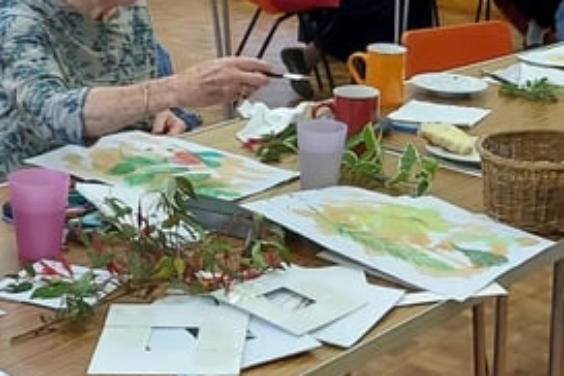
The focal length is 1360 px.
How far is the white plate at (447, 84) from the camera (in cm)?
266.8
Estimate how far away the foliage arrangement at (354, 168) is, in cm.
206.2
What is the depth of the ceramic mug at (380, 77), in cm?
252.9
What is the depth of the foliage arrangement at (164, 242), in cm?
167.9
